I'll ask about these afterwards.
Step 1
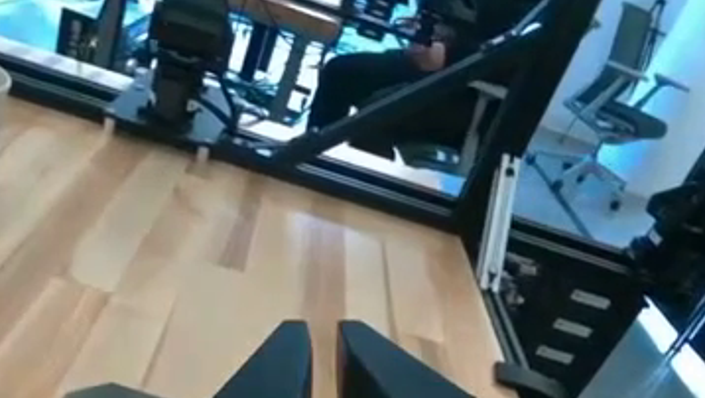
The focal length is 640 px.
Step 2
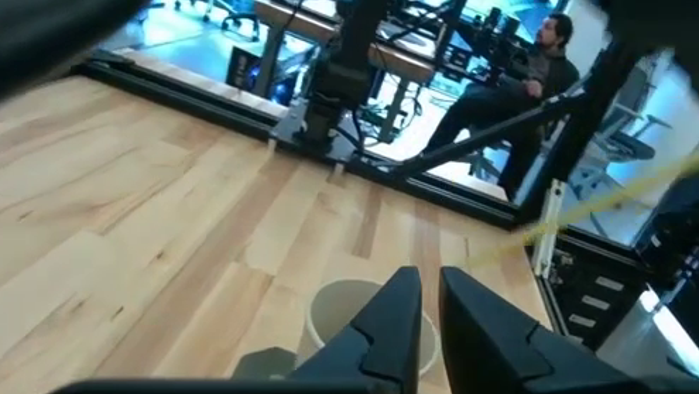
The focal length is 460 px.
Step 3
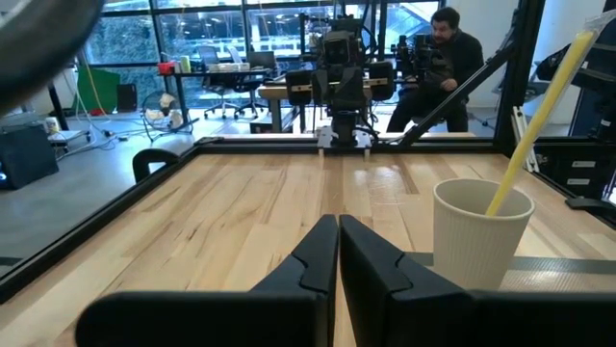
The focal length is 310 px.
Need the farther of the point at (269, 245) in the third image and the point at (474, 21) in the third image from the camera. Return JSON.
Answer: {"result": "point at (474, 21) in the third image"}
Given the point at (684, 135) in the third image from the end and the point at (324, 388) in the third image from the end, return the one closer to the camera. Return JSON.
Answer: {"result": "point at (324, 388) in the third image from the end"}
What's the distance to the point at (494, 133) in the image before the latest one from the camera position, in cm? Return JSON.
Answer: {"result_cm": 67.8}
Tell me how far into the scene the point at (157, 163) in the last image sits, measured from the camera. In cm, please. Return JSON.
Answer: {"result_cm": 71.6}
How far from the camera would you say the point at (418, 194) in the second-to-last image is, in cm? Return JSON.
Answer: {"result_cm": 73.7}
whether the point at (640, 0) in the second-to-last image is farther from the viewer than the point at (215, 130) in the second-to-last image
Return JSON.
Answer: {"result": false}
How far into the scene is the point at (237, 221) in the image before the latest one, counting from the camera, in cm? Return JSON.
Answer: {"result_cm": 53.2}
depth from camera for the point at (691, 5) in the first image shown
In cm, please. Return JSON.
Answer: {"result_cm": 414.5}
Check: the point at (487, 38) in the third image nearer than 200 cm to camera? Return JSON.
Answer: {"result": false}
